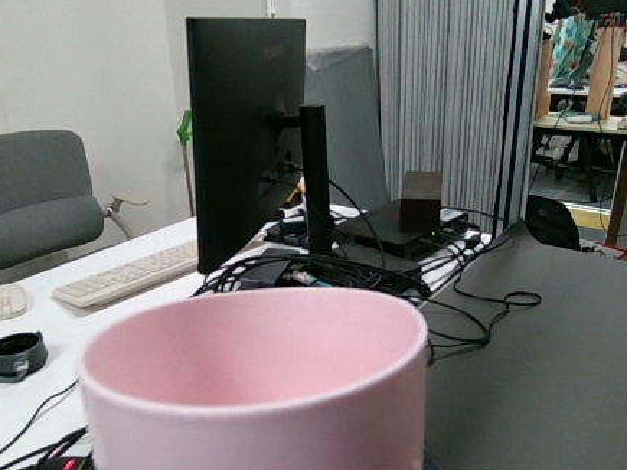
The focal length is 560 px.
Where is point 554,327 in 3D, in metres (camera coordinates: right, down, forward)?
(0.377, 0.146, 0.863)

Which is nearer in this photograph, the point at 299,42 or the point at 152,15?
the point at 299,42

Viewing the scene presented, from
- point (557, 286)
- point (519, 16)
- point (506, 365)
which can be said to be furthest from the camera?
point (519, 16)

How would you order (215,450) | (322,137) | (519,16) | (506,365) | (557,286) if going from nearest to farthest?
(215,450) → (506,365) → (322,137) → (557,286) → (519,16)

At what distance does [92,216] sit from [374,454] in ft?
7.069

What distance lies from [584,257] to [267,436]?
1185mm

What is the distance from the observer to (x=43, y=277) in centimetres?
112.0

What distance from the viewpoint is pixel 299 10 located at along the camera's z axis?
212.8cm

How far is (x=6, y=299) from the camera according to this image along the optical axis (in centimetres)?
99.3

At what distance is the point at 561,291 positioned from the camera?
3.220ft

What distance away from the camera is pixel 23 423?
0.693m

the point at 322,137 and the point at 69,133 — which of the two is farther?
the point at 69,133

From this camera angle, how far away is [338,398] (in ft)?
0.278

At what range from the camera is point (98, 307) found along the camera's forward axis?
3.217 feet

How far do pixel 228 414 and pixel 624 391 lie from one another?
77.4 centimetres

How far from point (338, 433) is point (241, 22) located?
2.460 ft

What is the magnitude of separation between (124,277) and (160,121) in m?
1.674

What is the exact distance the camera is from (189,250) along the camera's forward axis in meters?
1.199

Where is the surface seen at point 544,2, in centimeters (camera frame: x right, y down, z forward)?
(43.3, -43.7, 105.3)

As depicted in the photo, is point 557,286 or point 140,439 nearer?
point 140,439

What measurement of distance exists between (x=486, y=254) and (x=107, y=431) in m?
1.116

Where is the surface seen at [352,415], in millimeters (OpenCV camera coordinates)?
(6, 28, 86)

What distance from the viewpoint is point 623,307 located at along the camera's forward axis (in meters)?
0.918
